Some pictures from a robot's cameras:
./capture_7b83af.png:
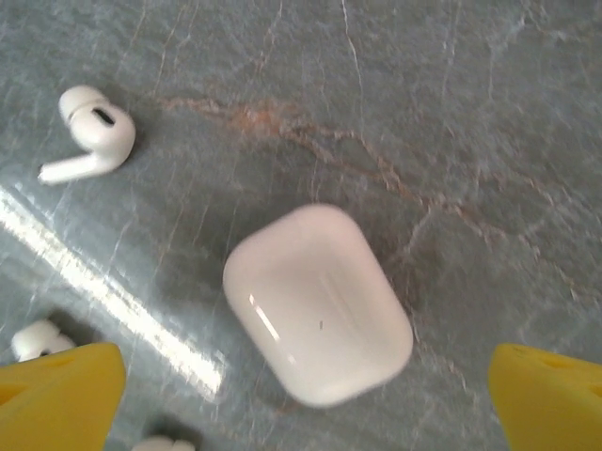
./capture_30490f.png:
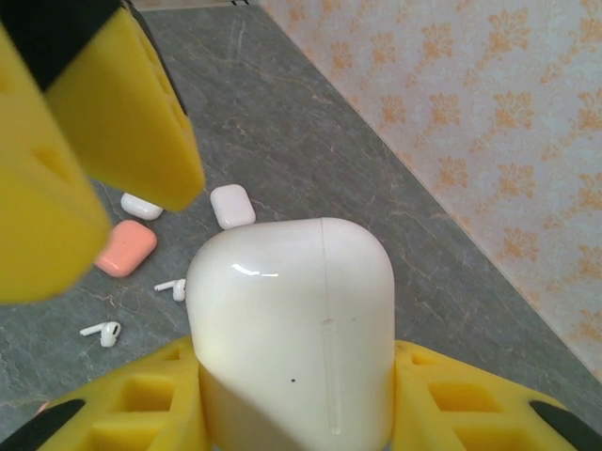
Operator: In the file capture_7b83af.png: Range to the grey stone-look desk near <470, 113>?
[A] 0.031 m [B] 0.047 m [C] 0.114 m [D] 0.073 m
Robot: C
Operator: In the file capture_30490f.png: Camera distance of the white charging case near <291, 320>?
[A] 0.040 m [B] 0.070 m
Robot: B
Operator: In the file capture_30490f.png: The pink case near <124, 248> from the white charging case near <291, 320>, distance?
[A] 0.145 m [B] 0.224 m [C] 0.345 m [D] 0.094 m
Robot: C
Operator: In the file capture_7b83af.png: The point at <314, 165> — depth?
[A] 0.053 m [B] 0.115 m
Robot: B
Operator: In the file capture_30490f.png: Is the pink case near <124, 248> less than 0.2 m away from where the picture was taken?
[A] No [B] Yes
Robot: A
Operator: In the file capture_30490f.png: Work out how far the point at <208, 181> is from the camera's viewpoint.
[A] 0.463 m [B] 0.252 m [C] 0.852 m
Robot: A
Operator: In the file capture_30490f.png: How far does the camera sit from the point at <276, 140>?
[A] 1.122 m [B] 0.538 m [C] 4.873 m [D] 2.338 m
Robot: B
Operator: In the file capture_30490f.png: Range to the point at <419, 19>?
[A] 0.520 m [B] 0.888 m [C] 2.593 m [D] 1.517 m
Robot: A
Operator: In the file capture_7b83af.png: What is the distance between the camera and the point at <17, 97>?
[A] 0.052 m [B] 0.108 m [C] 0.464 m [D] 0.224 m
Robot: B
